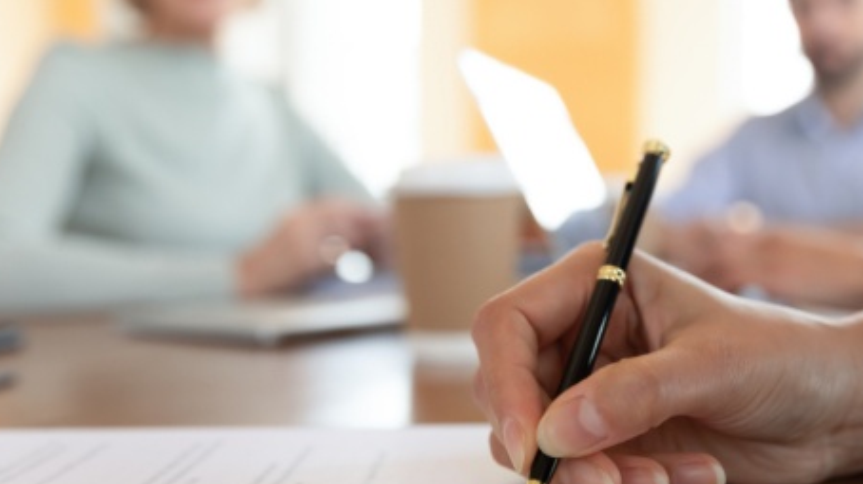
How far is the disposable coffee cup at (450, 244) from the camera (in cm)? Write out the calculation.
Edge pixels: (459, 157), (457, 331)
True span ≈ 13.6 cm
Span in the image = √((459 - 457)² + (331 - 157)²) = 174 px
Focal length ≈ 1090 px
Distance from the camera = focal length × true span / span in the image = 1090 × 13.6 / 174 = 85.2 cm
